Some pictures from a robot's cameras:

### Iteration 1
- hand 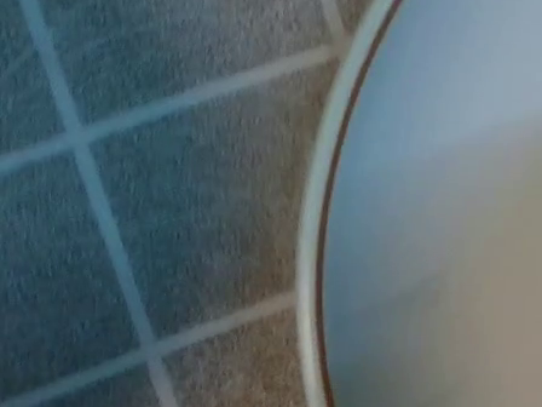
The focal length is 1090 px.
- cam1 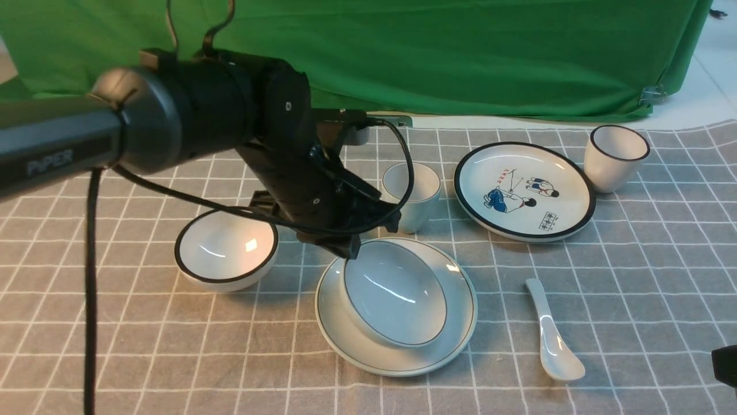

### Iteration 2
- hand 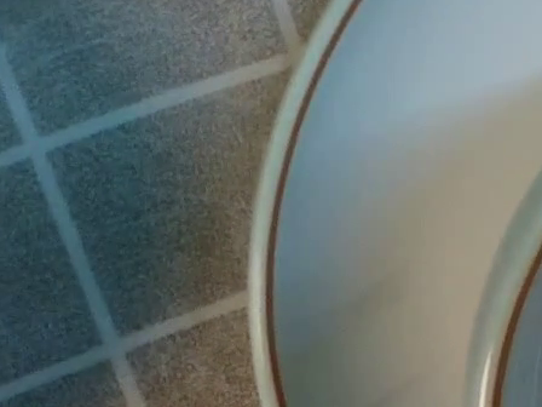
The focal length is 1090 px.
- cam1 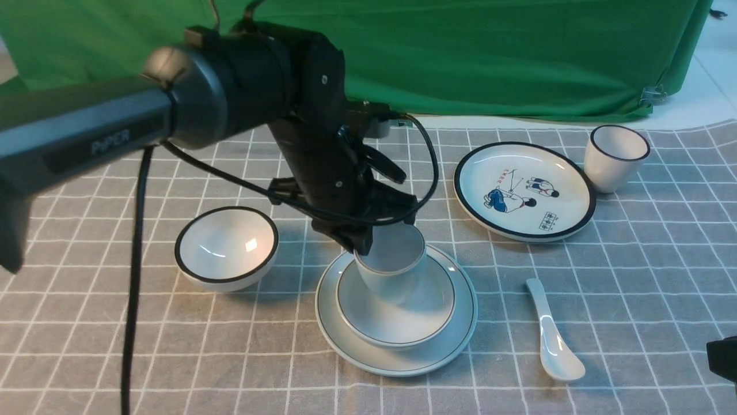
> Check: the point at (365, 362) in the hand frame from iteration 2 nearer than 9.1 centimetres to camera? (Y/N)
N
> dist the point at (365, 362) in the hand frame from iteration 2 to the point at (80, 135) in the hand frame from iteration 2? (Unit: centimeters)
6.1 centimetres
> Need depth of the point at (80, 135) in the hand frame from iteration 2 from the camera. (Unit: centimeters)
18.5 centimetres
